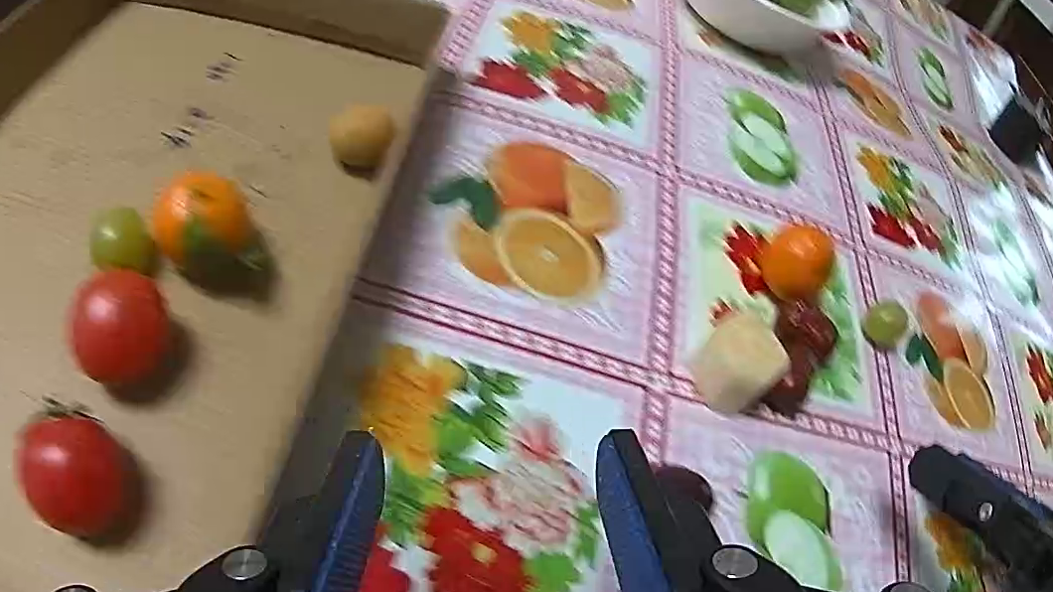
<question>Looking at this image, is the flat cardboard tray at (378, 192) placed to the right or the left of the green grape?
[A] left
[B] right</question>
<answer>B</answer>
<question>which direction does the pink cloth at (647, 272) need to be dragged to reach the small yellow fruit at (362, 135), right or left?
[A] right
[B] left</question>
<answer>B</answer>
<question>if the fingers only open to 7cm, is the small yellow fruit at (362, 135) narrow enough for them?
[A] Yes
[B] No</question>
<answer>A</answer>
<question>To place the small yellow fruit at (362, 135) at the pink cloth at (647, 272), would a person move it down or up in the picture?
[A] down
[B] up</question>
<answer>A</answer>
